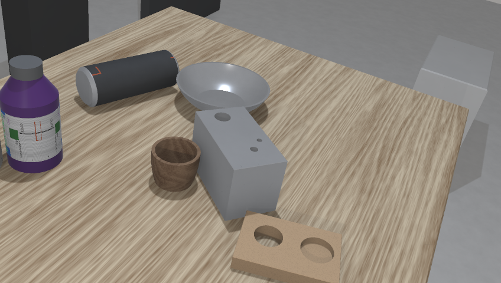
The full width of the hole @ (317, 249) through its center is 0.034 m.
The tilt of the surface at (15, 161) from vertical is 1 deg.
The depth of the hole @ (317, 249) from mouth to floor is 0.007 m.
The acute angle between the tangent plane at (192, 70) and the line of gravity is 28 deg.
